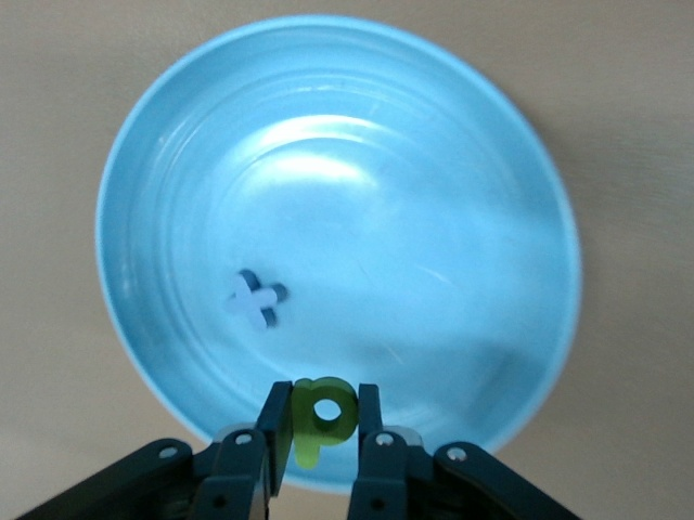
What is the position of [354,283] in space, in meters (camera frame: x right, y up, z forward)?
(0.002, -0.008, 0.188)

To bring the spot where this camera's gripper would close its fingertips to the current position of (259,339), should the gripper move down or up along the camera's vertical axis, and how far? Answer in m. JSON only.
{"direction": "up", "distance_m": 0.026}

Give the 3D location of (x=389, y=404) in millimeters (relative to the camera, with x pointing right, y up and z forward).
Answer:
(19, -66, 199)

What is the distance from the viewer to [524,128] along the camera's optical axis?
0.138 meters

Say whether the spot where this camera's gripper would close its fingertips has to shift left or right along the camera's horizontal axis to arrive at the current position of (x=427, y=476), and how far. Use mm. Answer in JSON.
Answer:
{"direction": "right", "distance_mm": 31}

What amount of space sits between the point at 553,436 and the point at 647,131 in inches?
5.37

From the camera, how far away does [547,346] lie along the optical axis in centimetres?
16.3

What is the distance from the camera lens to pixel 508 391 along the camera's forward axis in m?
0.174

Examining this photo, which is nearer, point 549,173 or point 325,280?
point 549,173

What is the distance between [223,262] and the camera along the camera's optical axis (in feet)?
0.649

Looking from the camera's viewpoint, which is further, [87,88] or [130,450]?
[130,450]

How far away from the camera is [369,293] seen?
188mm

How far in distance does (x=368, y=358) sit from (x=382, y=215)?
68mm

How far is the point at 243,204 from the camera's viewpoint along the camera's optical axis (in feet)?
0.615

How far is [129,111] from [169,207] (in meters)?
0.049

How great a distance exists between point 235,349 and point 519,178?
151 mm

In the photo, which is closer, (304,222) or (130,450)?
(304,222)

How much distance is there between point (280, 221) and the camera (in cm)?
18.7

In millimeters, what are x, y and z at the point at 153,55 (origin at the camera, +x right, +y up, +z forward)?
(-86, 91, 182)

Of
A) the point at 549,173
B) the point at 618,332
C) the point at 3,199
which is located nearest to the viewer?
the point at 549,173

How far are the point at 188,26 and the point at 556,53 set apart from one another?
0.482ft

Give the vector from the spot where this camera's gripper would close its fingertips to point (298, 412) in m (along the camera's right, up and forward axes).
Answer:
(-0.008, 0.010, -0.016)

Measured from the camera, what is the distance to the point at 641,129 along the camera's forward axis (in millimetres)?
152

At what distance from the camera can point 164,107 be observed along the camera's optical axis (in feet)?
0.543

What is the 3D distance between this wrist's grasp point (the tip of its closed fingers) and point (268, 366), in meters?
0.055

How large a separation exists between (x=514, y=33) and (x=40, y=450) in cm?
35.7

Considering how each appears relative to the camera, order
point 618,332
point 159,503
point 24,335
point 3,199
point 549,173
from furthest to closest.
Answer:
1. point 24,335
2. point 3,199
3. point 618,332
4. point 549,173
5. point 159,503
